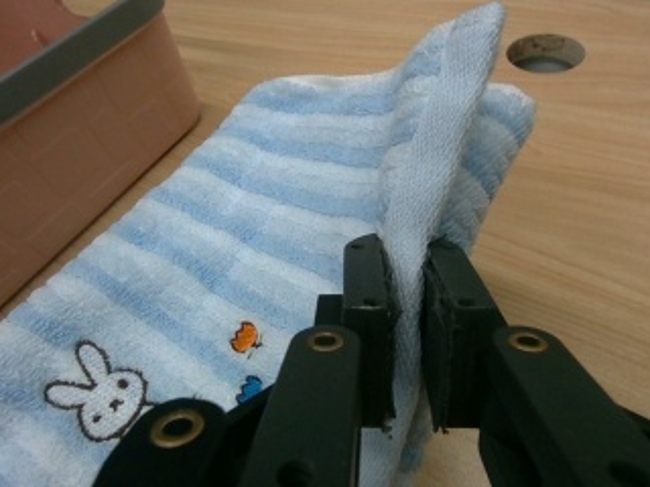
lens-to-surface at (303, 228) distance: 13.7 cm
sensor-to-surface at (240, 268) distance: 13.3 cm
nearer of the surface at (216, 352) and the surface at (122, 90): the surface at (216, 352)
